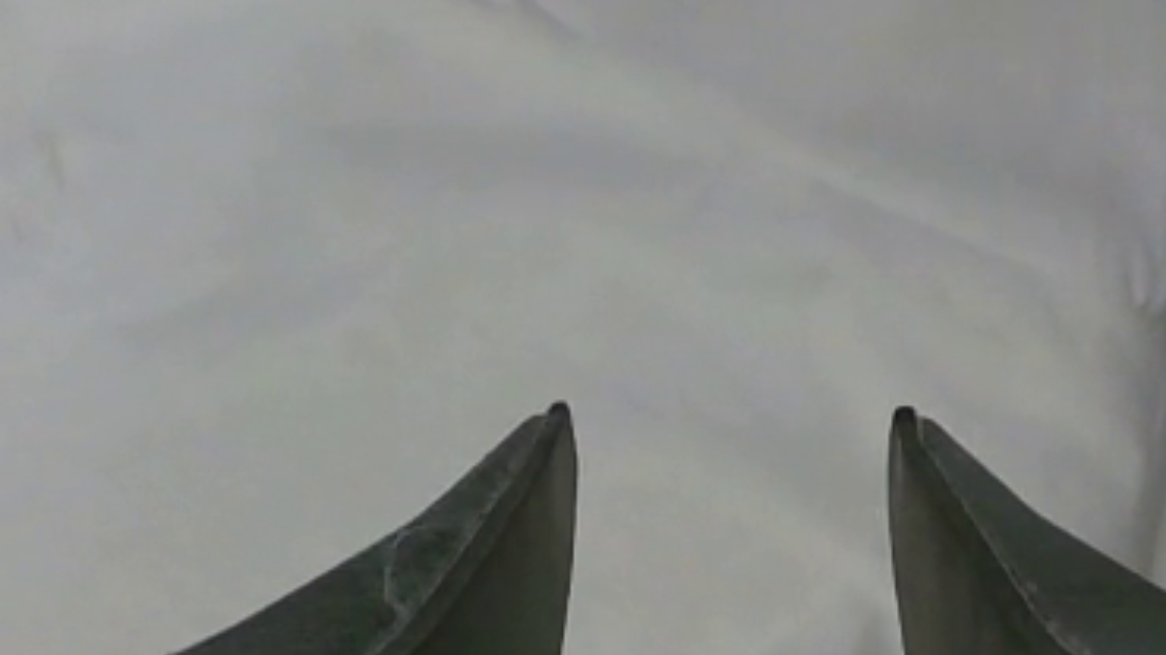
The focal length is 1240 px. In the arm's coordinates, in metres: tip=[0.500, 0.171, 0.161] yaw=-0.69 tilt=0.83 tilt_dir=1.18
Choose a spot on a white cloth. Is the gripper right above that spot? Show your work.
White cloth: pixel (187, 209)
Going straight down, the gripper lands at: (923, 318)
Error right in the picture: about -0.212 m
Error up in the picture: about 0.024 m
Picture right, in the arm's axes = (cos(yaw), sin(yaw)) = (cos(-0.69), sin(-0.69)) = (0.771, -0.637)
Picture up, in the arm's axes = (-sin(yaw), cos(yaw)) = (0.637, 0.771)
Move = error right * picture right + error up * picture up = -0.212 * (0.771, -0.637) + 0.024 * (0.637, 0.771) = (-0.148, 0.154) m
New position = tip + move = (0.500, 0.171) + (-0.148, 0.154) = (0.352, 0.325) m
Distance to move = sqrt((-0.148)^2 + 0.154^2) = 0.214 m
Lined up (within 0.02 m)? 0.214 >= 0.02, so no
